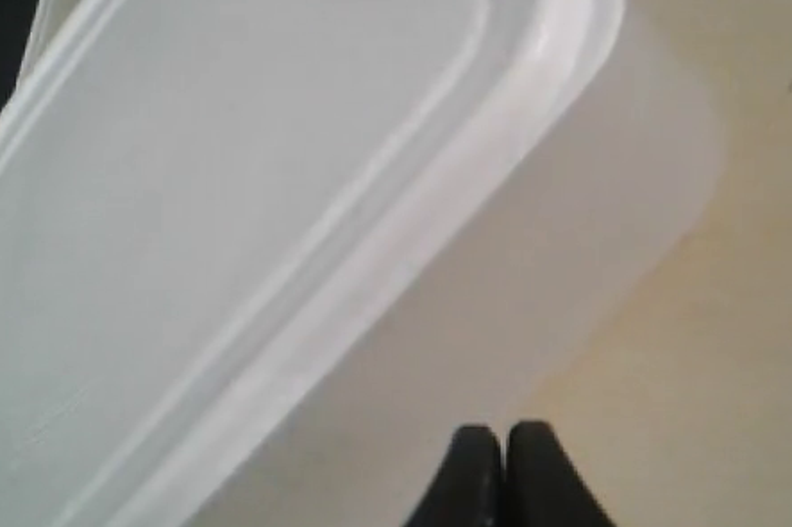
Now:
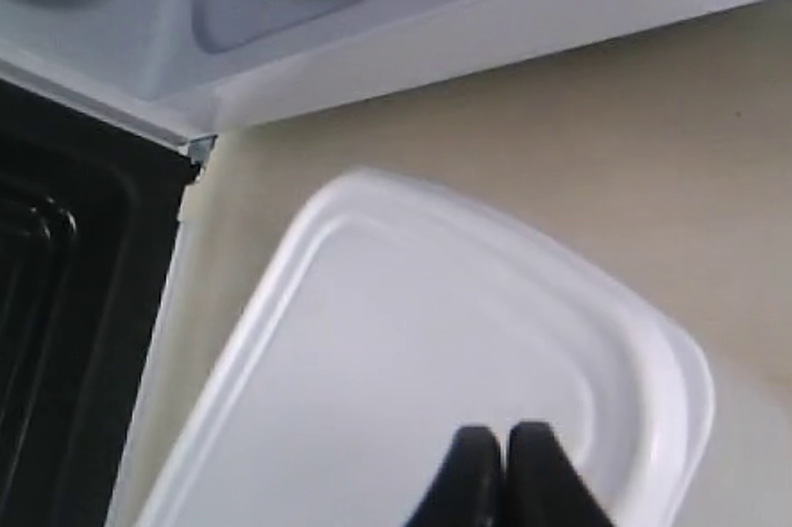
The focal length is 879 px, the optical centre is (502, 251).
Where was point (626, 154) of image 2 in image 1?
out of view
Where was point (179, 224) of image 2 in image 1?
out of view
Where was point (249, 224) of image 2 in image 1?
out of view
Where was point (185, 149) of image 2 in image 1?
out of view
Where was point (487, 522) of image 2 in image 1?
on the gripper
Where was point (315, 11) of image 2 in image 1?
out of view
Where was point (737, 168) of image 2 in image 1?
out of view
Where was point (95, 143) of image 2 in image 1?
out of view
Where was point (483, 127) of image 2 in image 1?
out of view
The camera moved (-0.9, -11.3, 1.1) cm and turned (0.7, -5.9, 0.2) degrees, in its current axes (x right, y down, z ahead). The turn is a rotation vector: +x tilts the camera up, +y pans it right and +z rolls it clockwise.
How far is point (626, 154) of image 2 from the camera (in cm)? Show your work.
In image 1: out of view, so can't triangulate
Estimated depth ~ 24.9 cm
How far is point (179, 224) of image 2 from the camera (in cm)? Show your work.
In image 1: out of view, so can't triangulate
Estimated depth ~ 38.2 cm
